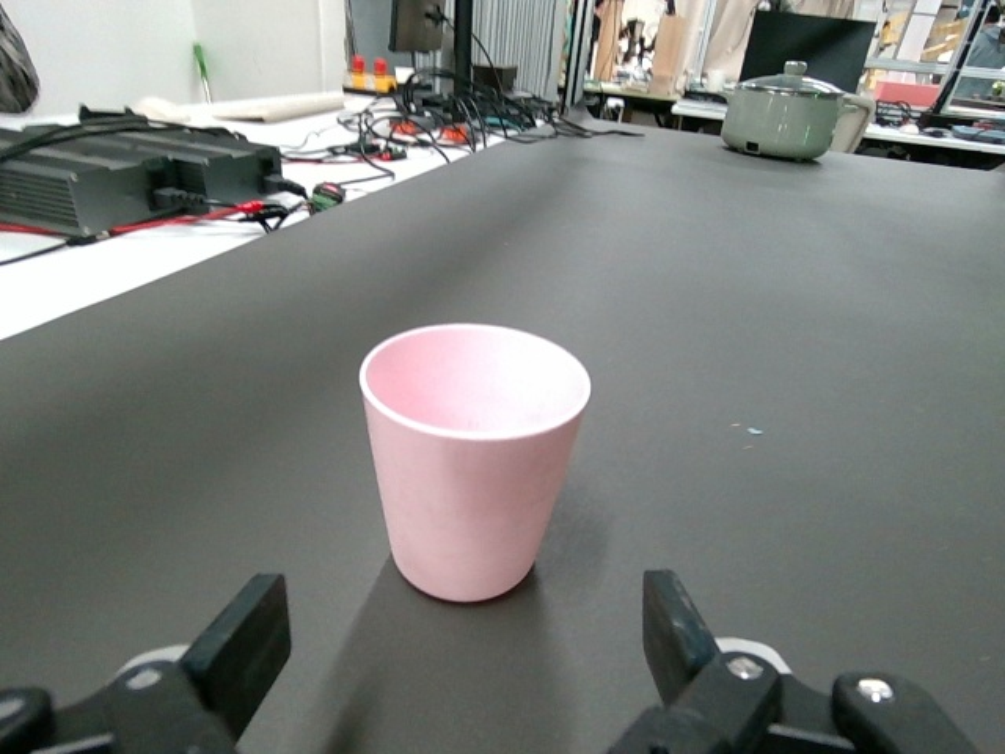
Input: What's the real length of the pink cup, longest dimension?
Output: 10.0 centimetres
